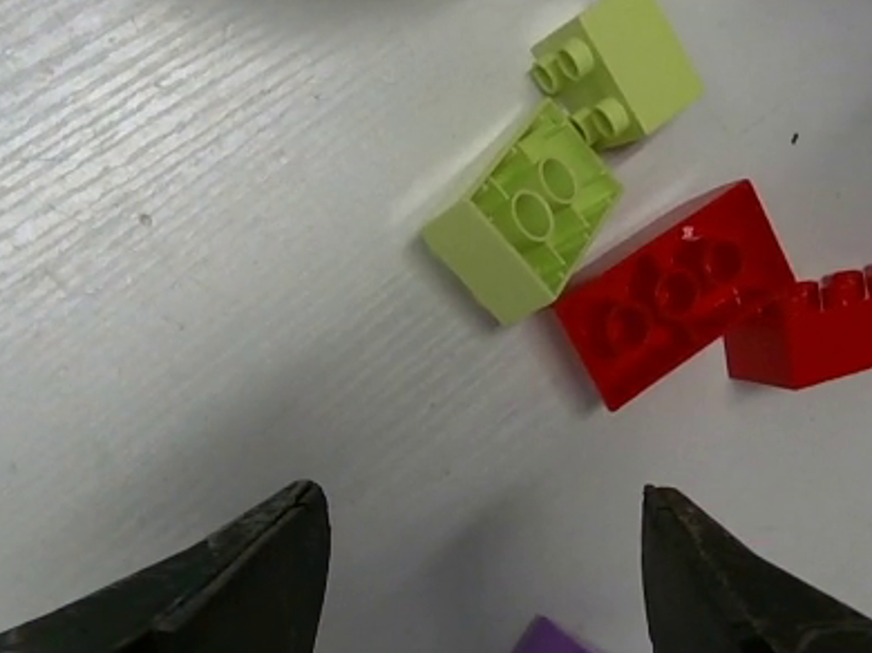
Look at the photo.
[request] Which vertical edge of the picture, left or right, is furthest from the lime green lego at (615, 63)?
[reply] left
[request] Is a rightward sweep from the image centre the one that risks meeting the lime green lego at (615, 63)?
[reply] yes
